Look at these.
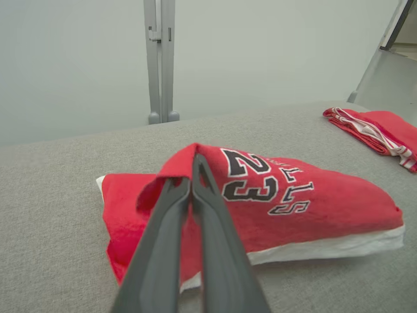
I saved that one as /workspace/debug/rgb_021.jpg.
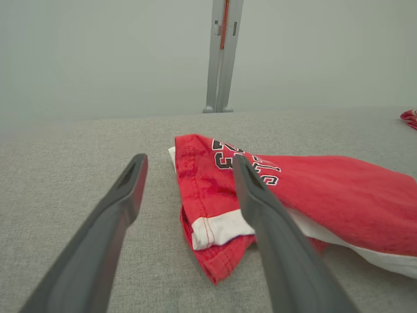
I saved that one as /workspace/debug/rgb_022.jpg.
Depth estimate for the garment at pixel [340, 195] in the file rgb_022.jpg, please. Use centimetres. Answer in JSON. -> {"value_cm": 18}
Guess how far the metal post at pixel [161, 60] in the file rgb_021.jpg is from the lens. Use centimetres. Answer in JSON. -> {"value_cm": 62}
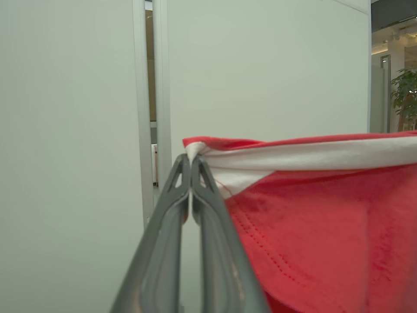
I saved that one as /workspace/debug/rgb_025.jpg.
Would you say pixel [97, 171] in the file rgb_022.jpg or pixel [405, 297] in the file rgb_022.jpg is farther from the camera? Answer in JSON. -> {"value": "pixel [97, 171] in the file rgb_022.jpg"}
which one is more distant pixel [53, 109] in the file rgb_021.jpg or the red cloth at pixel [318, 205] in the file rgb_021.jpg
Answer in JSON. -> {"value": "pixel [53, 109] in the file rgb_021.jpg"}
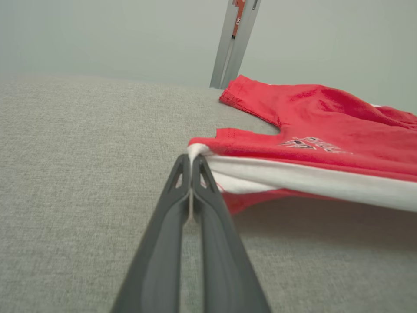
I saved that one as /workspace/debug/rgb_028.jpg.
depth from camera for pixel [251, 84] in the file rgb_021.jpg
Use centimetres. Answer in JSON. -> {"value_cm": 80}
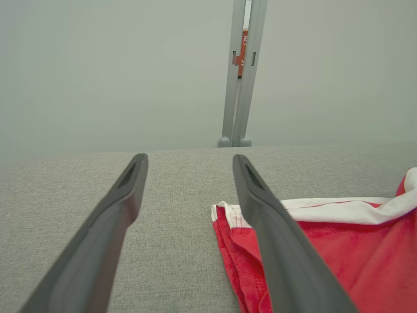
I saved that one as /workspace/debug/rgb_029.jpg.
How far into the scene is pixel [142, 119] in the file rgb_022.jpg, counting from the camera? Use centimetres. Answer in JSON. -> {"value_cm": 40}
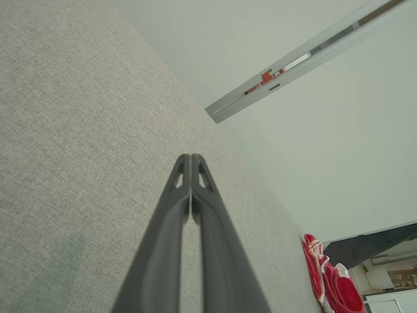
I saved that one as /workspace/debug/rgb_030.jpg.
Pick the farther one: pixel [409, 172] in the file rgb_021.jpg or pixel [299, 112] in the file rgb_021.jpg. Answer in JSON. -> {"value": "pixel [299, 112] in the file rgb_021.jpg"}
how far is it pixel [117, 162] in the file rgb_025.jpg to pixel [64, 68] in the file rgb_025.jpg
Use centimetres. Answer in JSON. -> {"value_cm": 25}
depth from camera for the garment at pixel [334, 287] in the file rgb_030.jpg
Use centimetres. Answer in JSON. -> {"value_cm": 52}
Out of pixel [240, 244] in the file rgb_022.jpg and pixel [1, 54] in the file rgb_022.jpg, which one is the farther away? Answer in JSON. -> {"value": "pixel [1, 54] in the file rgb_022.jpg"}
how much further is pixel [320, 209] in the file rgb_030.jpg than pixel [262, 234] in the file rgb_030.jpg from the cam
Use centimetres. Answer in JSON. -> {"value_cm": 66}
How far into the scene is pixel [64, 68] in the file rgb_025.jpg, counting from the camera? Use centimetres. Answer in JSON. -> {"value_cm": 44}
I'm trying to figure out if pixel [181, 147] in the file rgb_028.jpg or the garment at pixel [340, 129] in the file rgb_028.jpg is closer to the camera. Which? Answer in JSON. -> {"value": "pixel [181, 147] in the file rgb_028.jpg"}
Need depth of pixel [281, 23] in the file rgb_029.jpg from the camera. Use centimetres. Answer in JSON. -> {"value_cm": 55}
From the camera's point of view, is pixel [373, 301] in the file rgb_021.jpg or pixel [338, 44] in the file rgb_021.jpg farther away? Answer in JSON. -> {"value": "pixel [338, 44] in the file rgb_021.jpg"}
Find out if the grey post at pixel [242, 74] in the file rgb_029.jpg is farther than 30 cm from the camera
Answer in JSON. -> {"value": true}
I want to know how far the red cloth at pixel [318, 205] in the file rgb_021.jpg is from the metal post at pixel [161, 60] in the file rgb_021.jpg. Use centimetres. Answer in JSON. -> {"value_cm": 61}
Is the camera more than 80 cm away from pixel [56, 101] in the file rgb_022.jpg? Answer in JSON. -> {"value": false}
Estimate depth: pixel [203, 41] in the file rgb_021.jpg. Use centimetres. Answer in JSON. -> {"value_cm": 63}
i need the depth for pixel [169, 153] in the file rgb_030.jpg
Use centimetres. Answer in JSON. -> {"value_cm": 27}
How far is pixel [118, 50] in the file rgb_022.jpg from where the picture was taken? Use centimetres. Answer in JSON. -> {"value_cm": 57}
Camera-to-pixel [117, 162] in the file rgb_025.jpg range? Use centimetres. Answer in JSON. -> {"value_cm": 51}
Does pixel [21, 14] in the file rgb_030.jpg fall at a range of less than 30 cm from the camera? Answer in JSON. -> {"value": true}
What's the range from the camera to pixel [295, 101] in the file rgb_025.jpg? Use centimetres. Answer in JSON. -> {"value_cm": 76}
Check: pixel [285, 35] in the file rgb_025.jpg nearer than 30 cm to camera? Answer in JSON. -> {"value": false}
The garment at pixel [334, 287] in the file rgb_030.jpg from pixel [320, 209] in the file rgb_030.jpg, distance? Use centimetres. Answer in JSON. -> {"value_cm": 58}
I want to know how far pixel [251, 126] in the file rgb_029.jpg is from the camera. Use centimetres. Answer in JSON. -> {"value_cm": 70}
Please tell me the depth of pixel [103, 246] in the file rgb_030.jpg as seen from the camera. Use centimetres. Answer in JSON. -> {"value_cm": 16}
